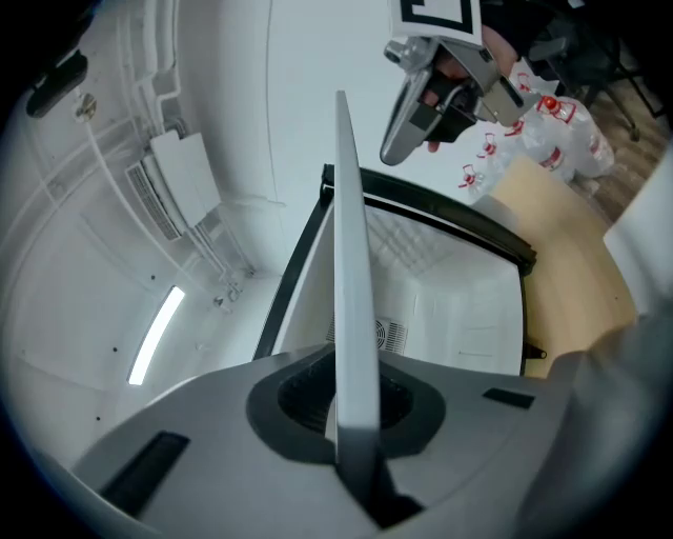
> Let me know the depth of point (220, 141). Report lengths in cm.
127.6 cm.
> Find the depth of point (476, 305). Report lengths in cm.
31.9 cm.
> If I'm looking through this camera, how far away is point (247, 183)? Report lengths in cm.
167.9 cm.
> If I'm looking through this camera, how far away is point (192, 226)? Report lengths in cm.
137.4 cm.
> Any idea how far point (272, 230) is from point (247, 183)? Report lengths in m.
0.741 m.
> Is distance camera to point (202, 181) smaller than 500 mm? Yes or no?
No.
